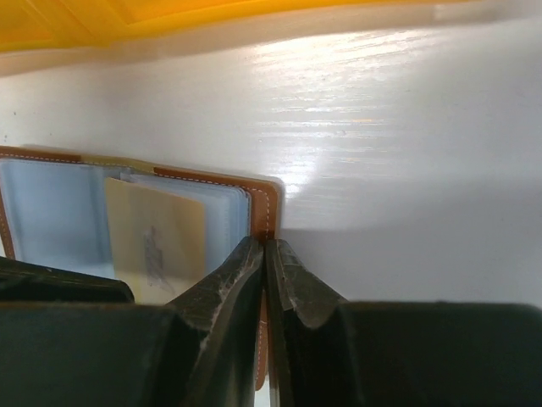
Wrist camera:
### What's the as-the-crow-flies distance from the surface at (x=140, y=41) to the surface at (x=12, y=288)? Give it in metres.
About 0.108 metres.

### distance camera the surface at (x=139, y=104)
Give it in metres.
About 0.164 metres.

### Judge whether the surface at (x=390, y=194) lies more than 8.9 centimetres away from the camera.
Yes.

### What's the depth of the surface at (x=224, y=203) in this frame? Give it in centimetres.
About 15.0 centimetres.

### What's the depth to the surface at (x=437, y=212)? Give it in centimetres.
About 13.0 centimetres.

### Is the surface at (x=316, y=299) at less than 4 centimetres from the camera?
No.

